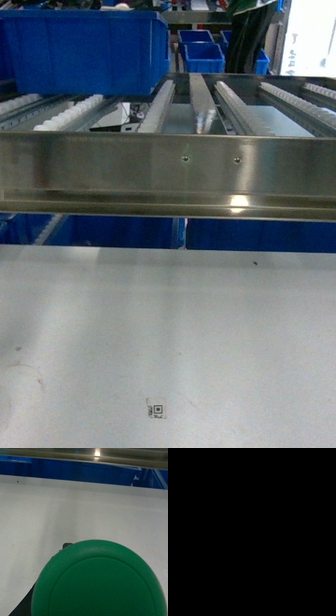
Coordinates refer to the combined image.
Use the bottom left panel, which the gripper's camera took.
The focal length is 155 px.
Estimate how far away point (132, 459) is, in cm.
32.0
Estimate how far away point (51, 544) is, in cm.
30.3
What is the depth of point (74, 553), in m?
0.069
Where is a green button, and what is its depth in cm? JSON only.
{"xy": [98, 582], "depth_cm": 6.4}
